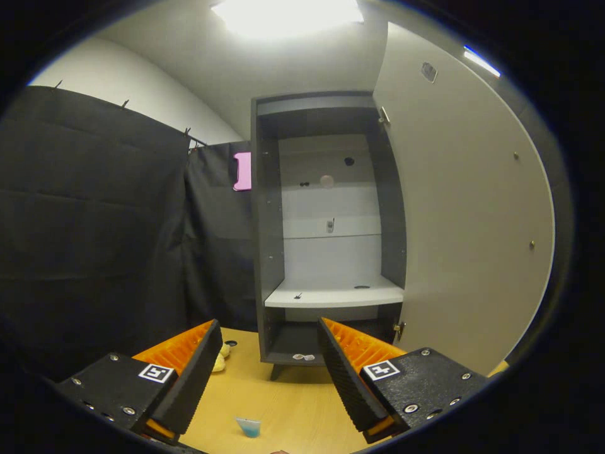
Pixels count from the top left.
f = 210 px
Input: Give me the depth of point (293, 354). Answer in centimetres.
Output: Roughly 44.2 centimetres
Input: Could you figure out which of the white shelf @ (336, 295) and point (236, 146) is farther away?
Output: Point (236, 146)
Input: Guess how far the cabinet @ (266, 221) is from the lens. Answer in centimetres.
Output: Roughly 51.1 centimetres
